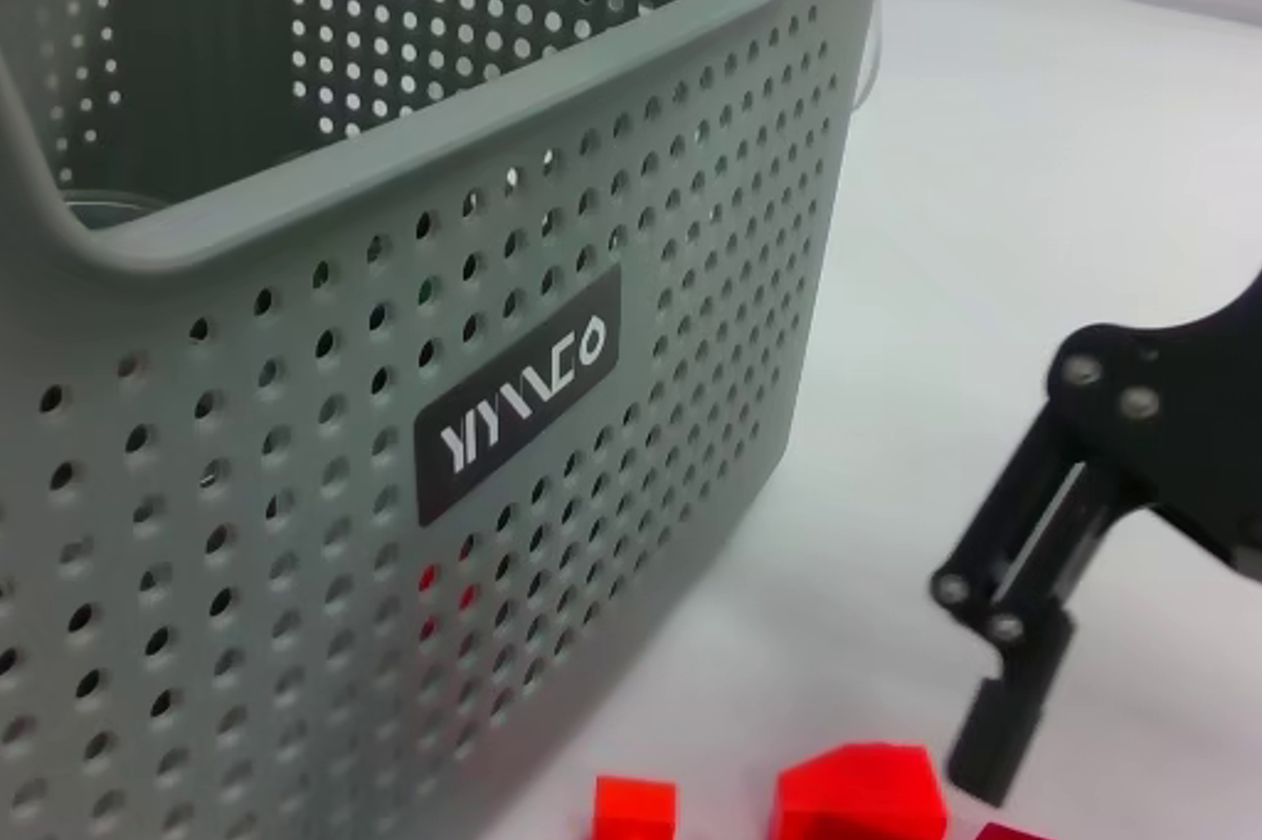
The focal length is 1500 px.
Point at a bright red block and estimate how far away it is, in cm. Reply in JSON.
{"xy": [634, 811], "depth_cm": 28.1}
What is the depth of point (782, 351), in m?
0.361
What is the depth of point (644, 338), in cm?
27.6
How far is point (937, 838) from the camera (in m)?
0.286
